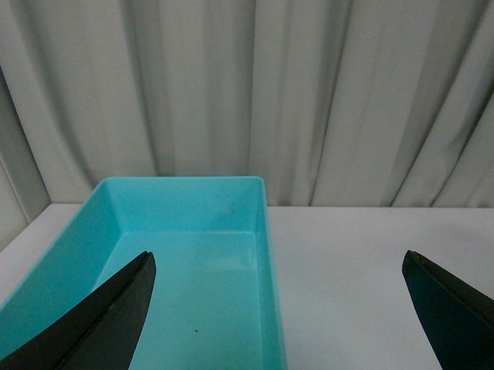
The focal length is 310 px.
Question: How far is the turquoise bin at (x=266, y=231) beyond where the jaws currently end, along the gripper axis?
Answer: Roughly 0.208m.

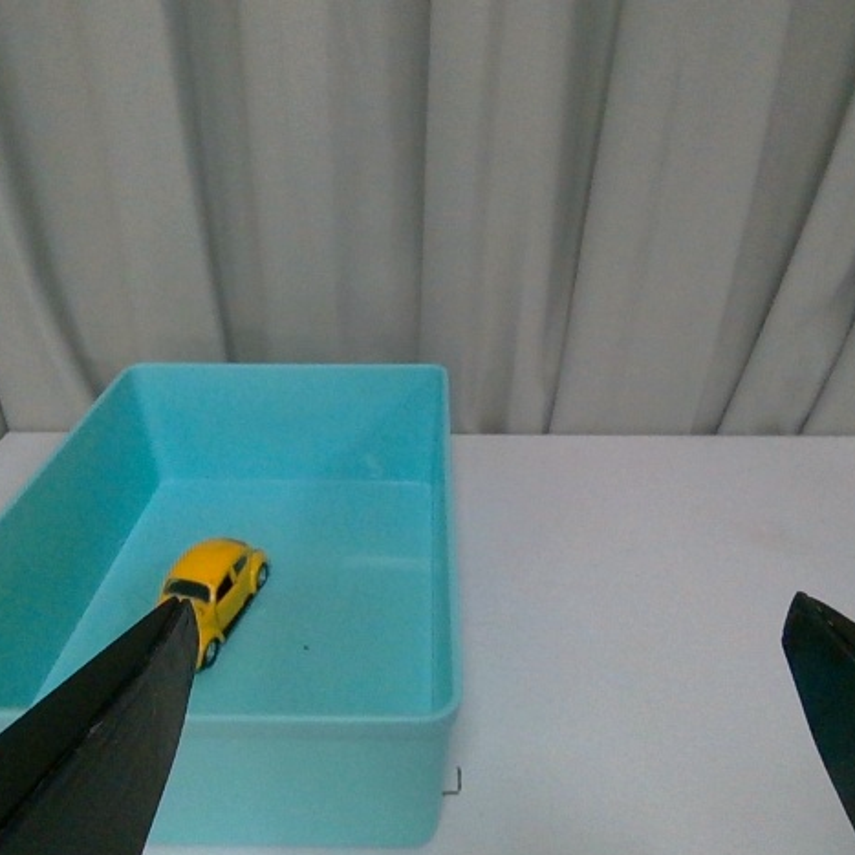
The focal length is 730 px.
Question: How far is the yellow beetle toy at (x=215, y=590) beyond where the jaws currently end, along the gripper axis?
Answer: Roughly 0.233m.

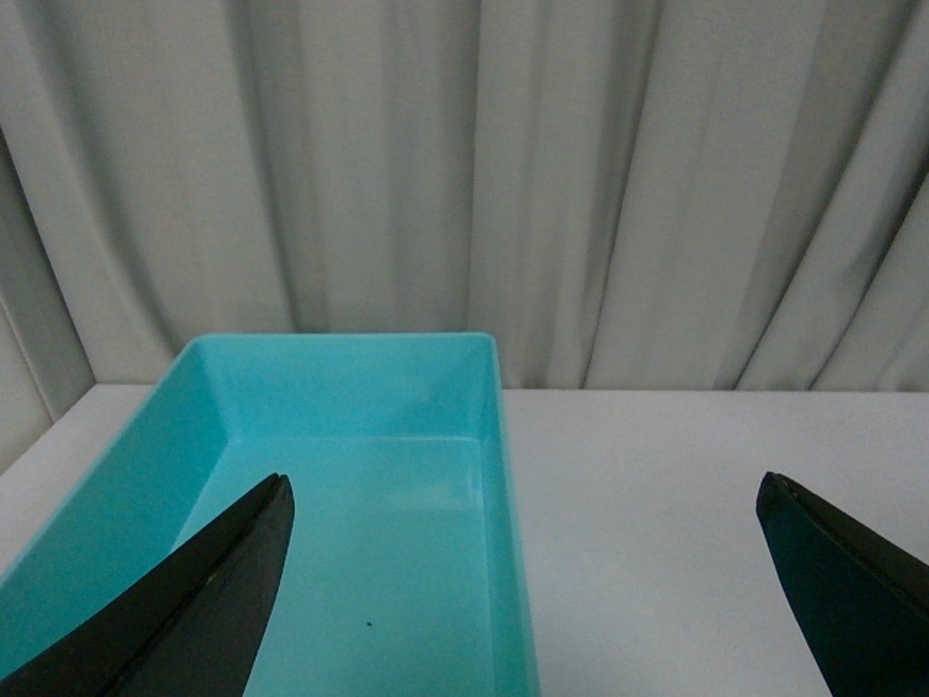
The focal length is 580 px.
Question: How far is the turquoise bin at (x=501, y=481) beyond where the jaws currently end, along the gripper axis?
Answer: Roughly 0.182m.

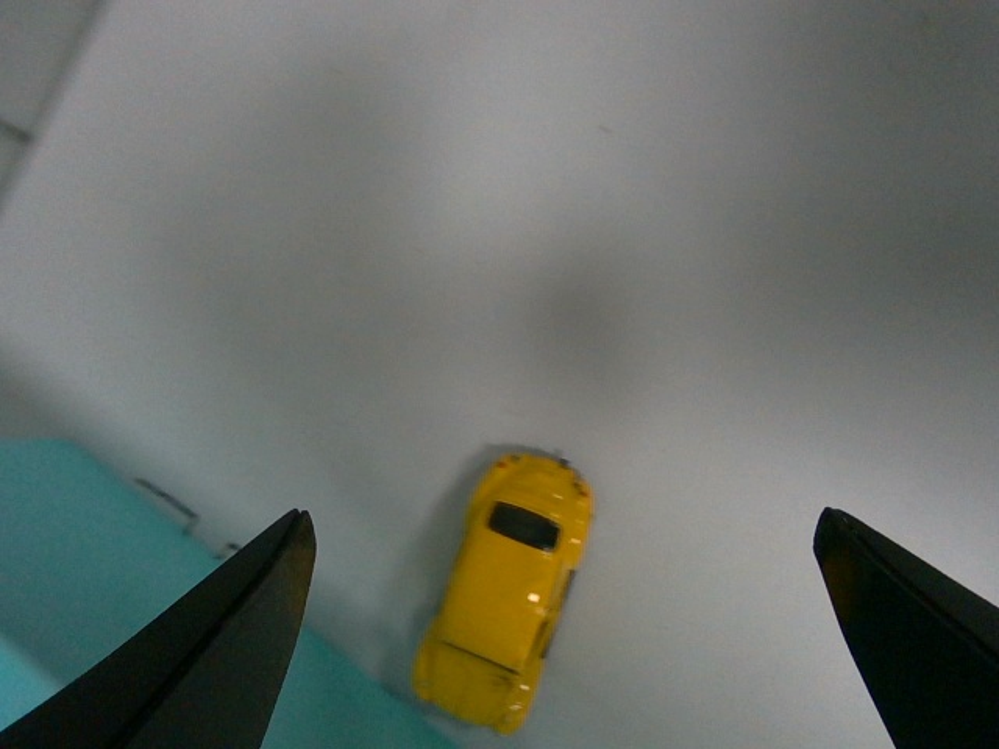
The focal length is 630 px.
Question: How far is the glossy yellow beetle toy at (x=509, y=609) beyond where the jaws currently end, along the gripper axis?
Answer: Roughly 0.064m.

